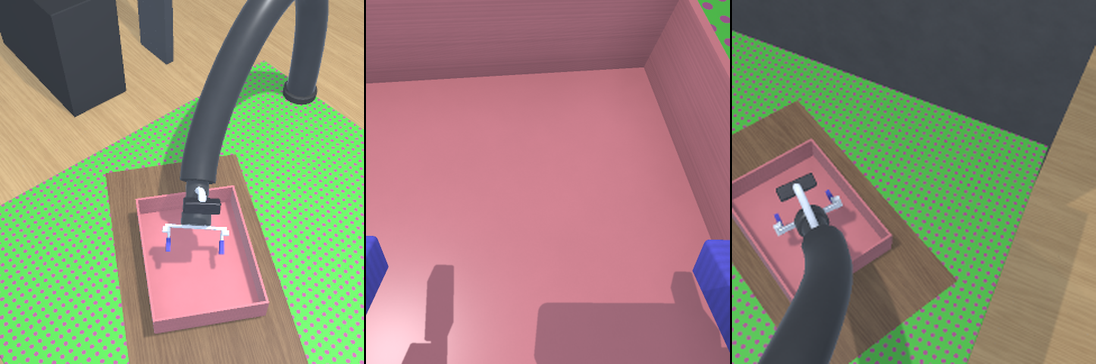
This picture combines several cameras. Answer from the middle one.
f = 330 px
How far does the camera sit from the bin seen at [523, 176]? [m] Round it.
0.17
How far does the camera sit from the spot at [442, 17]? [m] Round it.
0.16
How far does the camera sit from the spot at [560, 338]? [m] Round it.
0.14
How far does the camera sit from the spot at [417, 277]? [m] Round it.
0.14
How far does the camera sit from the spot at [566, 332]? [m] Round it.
0.14
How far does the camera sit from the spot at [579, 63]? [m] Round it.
0.20
